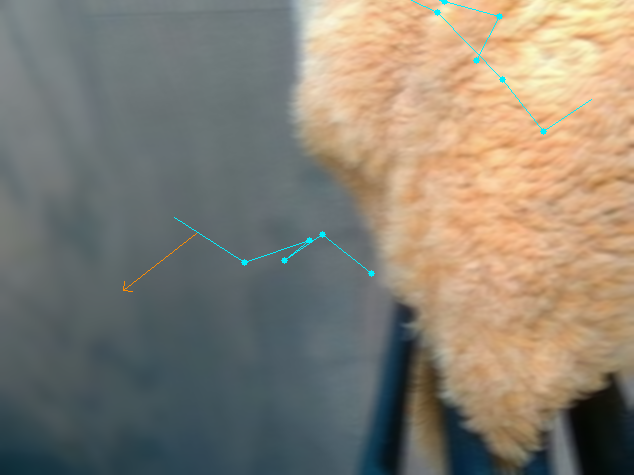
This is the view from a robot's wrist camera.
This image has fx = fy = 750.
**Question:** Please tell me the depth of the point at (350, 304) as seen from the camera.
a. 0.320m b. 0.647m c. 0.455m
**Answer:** c.

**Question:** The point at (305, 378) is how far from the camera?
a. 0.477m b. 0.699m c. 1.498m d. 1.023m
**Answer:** a.

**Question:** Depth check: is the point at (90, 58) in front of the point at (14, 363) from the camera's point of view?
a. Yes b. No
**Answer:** a.

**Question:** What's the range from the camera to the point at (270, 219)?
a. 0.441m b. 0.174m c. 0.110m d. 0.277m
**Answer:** a.

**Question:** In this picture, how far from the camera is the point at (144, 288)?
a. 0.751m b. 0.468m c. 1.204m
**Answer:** b.

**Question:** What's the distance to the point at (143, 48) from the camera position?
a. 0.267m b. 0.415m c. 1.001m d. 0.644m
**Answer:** b.

